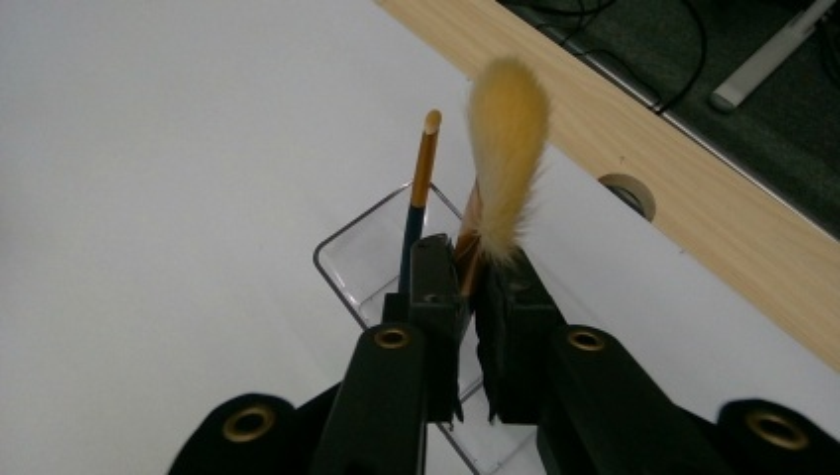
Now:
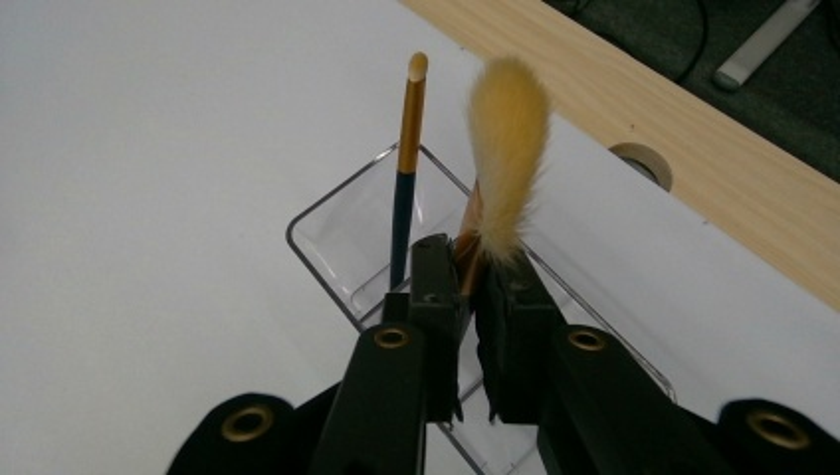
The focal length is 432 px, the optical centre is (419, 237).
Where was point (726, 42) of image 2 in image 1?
[723, 65]
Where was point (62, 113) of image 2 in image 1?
[96, 125]
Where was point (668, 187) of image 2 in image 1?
[651, 216]
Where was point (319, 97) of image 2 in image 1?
[336, 120]
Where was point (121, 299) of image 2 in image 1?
[150, 301]
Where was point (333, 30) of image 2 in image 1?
[350, 57]
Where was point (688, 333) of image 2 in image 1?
[661, 351]
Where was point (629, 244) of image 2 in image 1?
[612, 268]
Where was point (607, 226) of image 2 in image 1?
[593, 251]
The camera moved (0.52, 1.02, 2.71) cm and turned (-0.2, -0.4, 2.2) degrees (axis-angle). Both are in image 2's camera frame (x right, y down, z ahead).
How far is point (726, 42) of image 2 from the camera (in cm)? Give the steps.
Match in image 1: (723, 65)
Lens distortion: small
Without the rotation = (723, 65) rotated by (0.2, 0.4, -2.2) degrees = (721, 51)
Parallax in y = 51 - 42 = 9 px, too small to triangulate
Depth by eye ≈ 120.3 cm
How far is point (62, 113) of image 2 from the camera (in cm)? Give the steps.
Match in image 1: (96, 125)
Lens distortion: small
Without the rotation = (96, 125) rotated by (0.2, 0.4, -2.2) degrees = (96, 136)
Parallax in x = 96 - 62 = 34 px
Pixels from centre = 96 - 419 = -323 px
Depth = (focal length * move right - pixels from centre * move ahead) / parallax = (432 * 0.52 - (-323) * 2.71) / 34 = (224.64 - (-875.33)) / 34 = 1099.97 / 34 = 32.4 cm
